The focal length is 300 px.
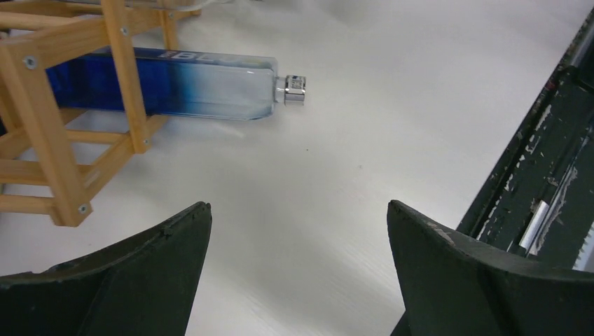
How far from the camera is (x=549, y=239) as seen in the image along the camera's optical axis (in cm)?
37.7

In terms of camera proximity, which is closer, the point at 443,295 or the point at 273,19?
the point at 443,295

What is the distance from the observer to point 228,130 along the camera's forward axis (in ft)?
1.317

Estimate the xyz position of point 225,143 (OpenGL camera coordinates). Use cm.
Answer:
(-10.0, 3.3, -39.7)

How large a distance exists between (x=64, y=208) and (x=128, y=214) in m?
0.168

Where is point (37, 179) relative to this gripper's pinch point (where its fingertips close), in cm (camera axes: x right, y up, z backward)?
(-19.0, 1.1, -6.8)

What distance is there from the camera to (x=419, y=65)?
0.433m

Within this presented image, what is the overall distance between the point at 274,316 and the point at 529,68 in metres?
0.492

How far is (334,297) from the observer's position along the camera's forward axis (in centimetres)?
35.7

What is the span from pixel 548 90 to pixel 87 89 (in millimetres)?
596

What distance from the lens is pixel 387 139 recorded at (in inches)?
15.95

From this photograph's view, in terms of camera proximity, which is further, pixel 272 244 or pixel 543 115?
pixel 543 115

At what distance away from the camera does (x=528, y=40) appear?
1.475ft

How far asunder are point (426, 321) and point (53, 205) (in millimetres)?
244

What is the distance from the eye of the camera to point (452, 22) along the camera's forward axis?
17.80 inches

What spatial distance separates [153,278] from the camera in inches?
3.51

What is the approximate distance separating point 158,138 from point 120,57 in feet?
0.493

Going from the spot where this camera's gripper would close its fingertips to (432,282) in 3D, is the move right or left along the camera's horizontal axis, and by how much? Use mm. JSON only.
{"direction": "right", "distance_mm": 45}

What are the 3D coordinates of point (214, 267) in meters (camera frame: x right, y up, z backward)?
(-0.104, -0.117, -0.361)

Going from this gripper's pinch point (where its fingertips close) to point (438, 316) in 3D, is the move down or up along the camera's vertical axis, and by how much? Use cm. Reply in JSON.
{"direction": "down", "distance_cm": 2.8}

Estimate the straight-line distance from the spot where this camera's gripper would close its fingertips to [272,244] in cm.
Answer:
23.4

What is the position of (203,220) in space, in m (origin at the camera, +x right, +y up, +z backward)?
(-0.044, -0.023, -0.136)

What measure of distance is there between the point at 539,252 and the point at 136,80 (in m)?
0.495

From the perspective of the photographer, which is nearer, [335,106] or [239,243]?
[239,243]

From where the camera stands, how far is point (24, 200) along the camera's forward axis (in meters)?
0.215

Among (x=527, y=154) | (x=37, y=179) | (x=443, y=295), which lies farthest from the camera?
(x=527, y=154)

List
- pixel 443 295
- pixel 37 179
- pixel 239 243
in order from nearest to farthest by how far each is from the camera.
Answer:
1. pixel 443 295
2. pixel 37 179
3. pixel 239 243
